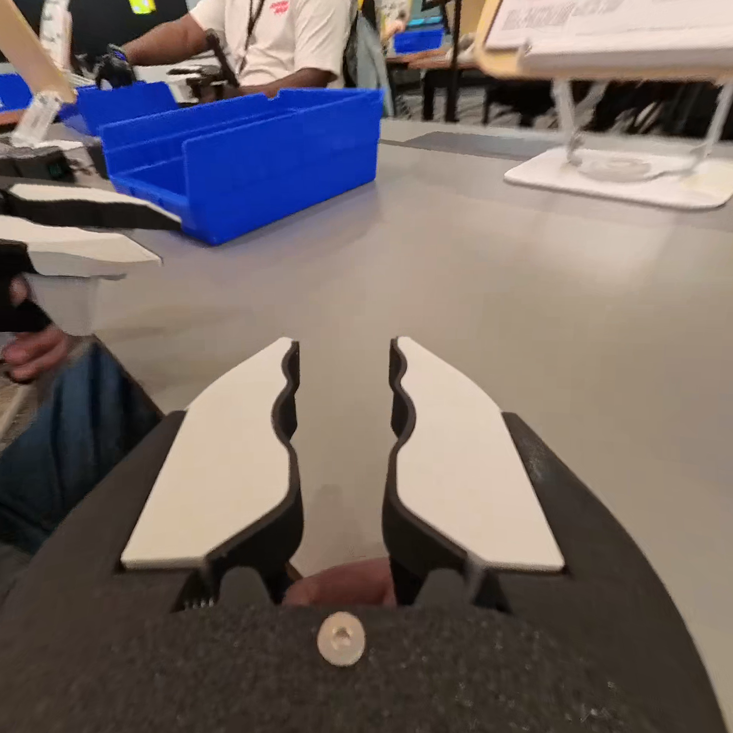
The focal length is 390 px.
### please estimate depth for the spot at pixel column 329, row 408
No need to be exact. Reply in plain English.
Somewhere near 22 cm.

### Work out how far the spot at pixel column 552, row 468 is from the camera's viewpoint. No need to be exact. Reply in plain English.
Roughly 8 cm.

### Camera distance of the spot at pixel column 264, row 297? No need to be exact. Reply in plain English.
Approximately 32 cm.

